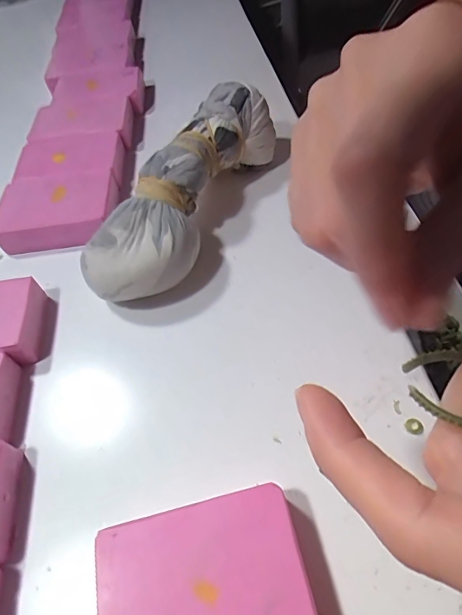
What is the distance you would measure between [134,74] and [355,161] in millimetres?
309

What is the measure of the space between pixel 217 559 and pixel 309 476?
4.9cm

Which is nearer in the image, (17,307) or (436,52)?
(436,52)

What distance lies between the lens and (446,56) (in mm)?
95

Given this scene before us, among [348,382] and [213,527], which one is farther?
[348,382]

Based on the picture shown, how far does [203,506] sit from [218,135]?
0.193 m

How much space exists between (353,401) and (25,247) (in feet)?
0.687

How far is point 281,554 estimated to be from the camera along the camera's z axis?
0.147 meters

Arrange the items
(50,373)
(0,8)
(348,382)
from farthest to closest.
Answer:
(0,8) → (50,373) → (348,382)

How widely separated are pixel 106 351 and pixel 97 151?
149 mm

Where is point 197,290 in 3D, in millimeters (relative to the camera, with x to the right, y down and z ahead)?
(-18, -9, 237)

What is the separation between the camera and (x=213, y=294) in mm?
234

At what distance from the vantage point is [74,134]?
0.989 ft

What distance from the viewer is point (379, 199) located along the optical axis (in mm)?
95

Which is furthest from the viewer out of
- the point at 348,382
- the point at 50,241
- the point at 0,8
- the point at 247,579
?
the point at 0,8

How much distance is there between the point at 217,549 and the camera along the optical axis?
0.487 feet

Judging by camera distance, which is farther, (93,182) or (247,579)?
(93,182)

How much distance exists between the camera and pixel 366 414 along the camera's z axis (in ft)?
0.617

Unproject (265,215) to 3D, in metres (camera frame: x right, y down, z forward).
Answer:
(0.021, -0.056, 0.262)

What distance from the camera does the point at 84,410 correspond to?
20.7 centimetres

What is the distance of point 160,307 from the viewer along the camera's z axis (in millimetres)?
233

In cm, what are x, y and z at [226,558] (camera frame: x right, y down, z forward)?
(-0.1, 8.5, 14.7)
